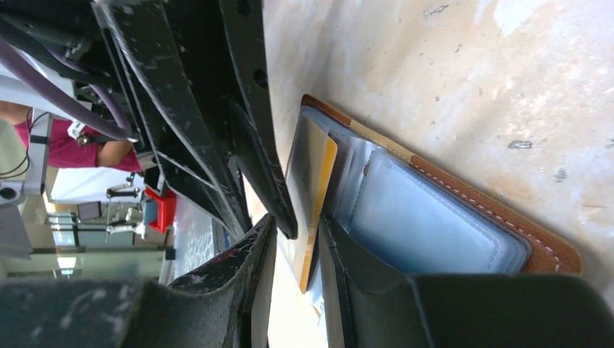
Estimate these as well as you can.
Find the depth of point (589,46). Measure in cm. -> 7.4 centimeters
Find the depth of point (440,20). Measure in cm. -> 11.4 centimeters
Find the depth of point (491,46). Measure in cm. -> 9.6 centimeters
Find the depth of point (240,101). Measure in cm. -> 16.7 centimeters
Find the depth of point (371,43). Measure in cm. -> 15.1 centimeters
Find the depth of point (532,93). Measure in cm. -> 8.4 centimeters
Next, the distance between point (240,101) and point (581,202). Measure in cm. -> 14.5 centimeters
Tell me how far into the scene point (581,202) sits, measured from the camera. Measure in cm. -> 7.3 centimeters
